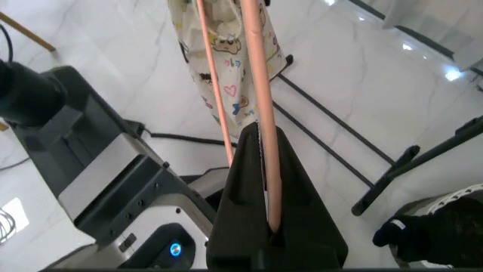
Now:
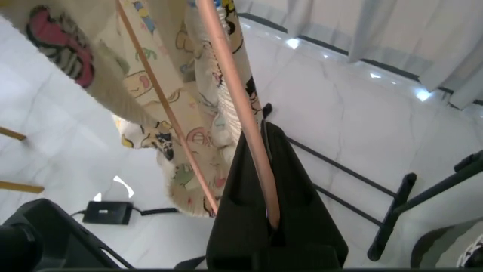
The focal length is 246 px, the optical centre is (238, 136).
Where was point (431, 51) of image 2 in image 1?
[476, 26]
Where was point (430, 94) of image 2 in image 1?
[460, 74]
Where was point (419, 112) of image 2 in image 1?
[443, 90]
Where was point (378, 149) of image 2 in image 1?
[389, 118]
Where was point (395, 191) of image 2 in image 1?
[395, 160]
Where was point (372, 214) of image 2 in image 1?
[366, 176]
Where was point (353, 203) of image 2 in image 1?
[351, 163]
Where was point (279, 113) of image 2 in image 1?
[299, 67]
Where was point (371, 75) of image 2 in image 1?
[403, 45]
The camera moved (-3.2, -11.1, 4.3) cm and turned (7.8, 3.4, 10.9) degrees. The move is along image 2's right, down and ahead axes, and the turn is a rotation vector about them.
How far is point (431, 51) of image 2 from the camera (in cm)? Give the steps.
Same point in image 1: (476, 26)
Lens distortion: too large to triangulate
Depth ≈ 114.7 cm
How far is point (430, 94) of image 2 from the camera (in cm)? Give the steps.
Same point in image 1: (460, 74)
Lens distortion: too large to triangulate
Depth ≈ 121.4 cm
